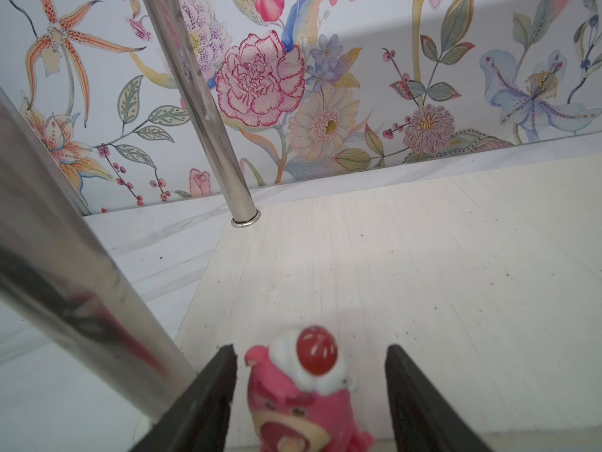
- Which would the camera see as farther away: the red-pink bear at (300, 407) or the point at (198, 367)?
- the point at (198, 367)
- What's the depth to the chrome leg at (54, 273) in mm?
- 79 mm
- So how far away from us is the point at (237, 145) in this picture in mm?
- 478 mm
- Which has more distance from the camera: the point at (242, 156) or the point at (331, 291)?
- the point at (242, 156)
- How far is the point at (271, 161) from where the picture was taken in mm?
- 490 mm
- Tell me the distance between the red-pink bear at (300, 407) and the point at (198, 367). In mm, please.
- 93 mm
